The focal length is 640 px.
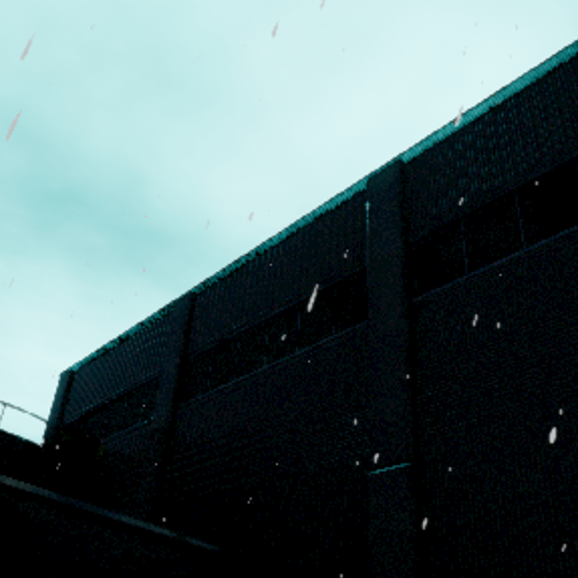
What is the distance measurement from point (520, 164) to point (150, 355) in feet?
42.1

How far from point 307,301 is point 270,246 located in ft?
9.56

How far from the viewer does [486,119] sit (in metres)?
14.4

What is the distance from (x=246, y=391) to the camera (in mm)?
16009

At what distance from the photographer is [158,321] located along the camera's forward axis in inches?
853

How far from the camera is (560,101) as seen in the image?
13.1 m

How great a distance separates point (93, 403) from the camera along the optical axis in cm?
2244

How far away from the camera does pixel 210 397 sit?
1708 centimetres

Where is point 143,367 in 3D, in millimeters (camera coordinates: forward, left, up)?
(20835, 4886, -2645)

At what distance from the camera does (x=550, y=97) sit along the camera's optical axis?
13.4m

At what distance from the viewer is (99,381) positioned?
22.9 m

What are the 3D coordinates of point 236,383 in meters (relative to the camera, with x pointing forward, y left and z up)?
(16.49, 1.43, -2.49)

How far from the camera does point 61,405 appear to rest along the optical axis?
79.1ft

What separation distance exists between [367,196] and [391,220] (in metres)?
1.37

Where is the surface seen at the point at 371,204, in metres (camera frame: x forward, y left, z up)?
(15.58, -1.84, 1.93)
